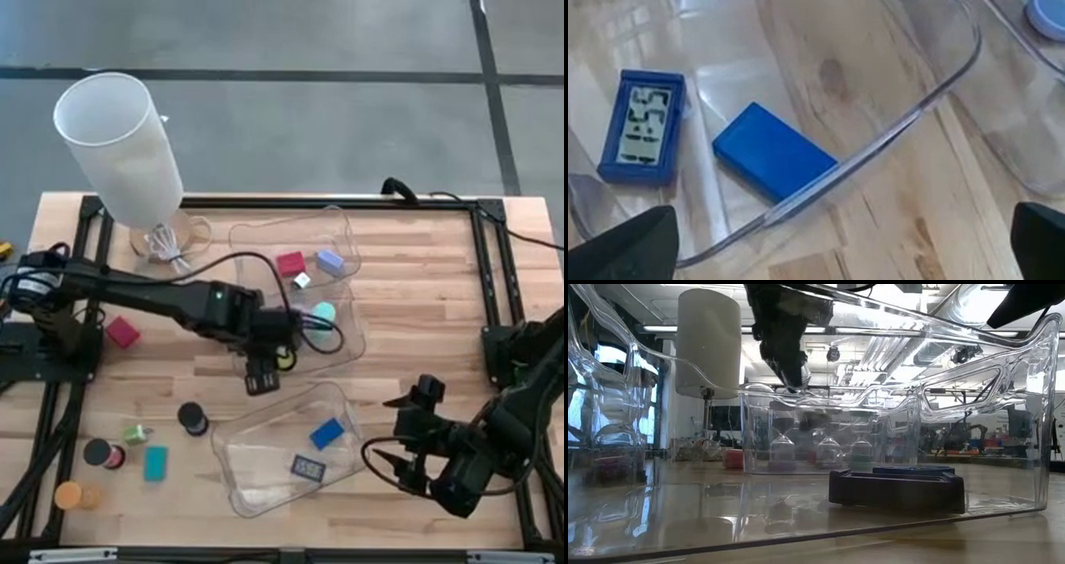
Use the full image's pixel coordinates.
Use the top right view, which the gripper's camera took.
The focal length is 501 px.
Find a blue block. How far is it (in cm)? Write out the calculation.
Pixel: (771, 150)
Opposite edges: (728, 125), (807, 184)
Apparent size = √((807 − 728)² + (184 − 125)²) = 99 px
Actual size ≈ 5.2 cm
Distance = focal length × actual size ÷ apparent size = 501 × 5.2 ÷ 99 = 26.3 cm
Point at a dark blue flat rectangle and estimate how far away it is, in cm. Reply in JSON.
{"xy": [642, 126], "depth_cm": 26.2}
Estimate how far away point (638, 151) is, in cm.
25.5
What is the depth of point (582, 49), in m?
0.300
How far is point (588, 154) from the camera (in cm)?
27.0
